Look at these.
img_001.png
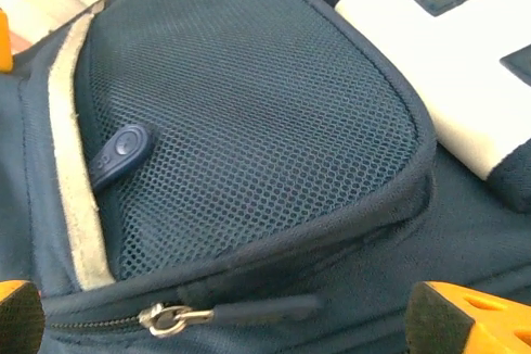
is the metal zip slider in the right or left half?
Left.
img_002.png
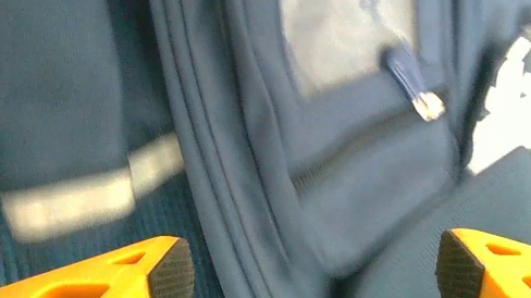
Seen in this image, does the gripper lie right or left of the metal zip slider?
Left.
